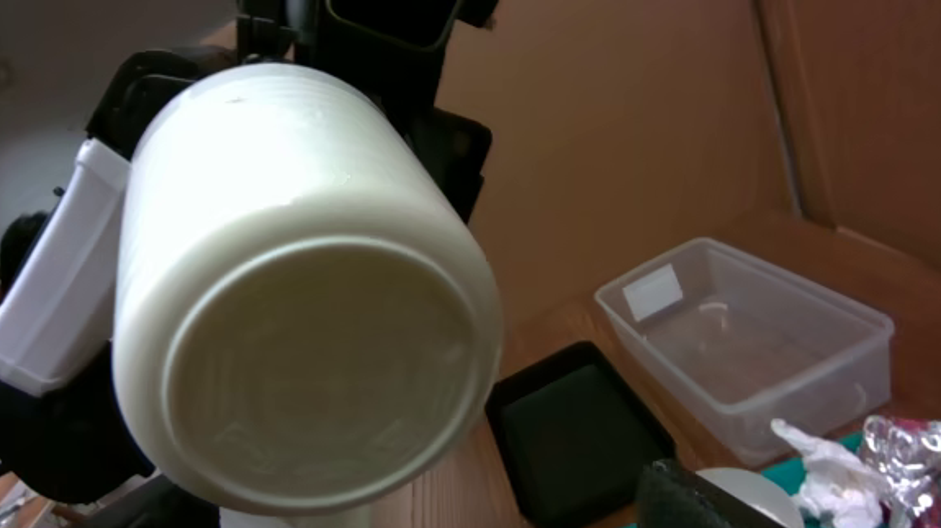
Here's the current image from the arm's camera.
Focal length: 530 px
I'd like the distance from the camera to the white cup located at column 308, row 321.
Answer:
~6.7 centimeters
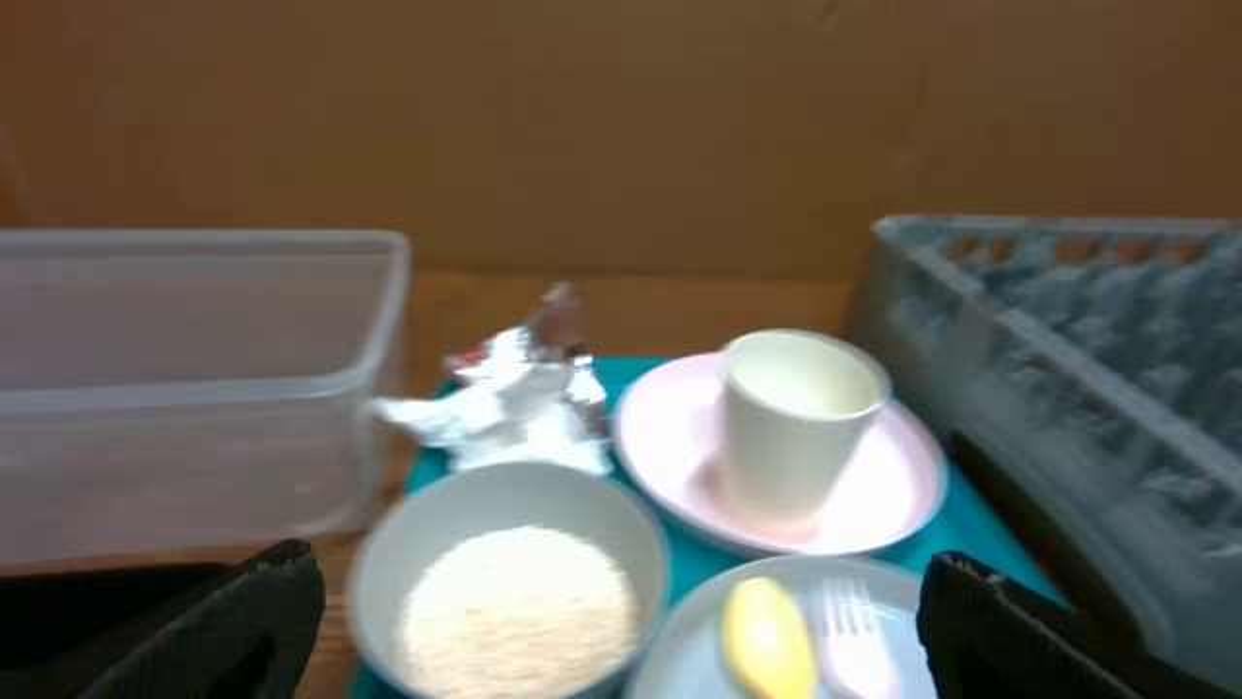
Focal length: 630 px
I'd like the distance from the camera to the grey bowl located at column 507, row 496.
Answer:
~29.8 centimeters
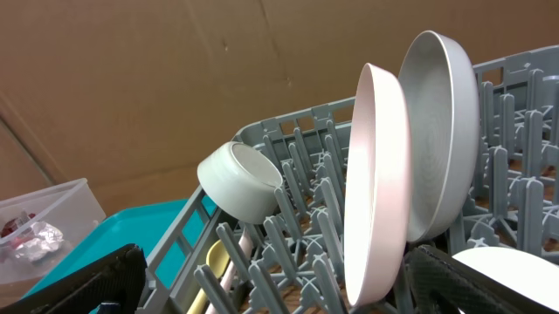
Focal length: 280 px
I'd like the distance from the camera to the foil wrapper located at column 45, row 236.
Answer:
~48.8 centimeters
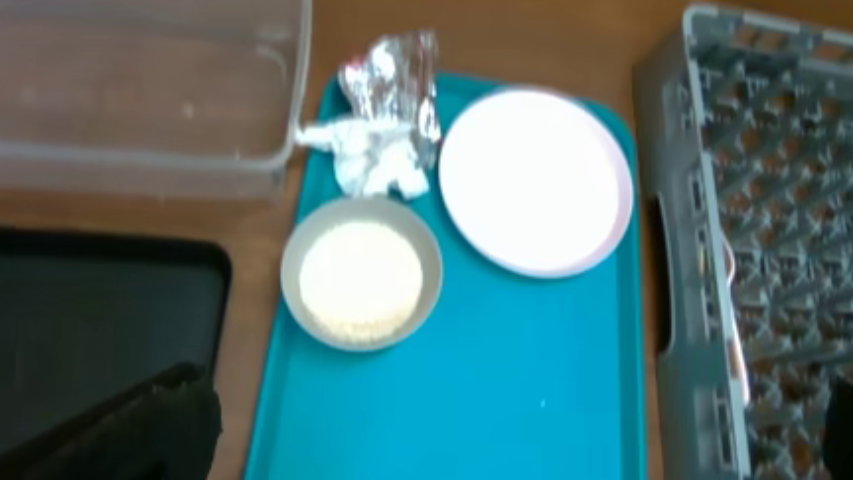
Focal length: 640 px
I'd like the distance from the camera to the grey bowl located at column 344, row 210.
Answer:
~51.4 centimeters
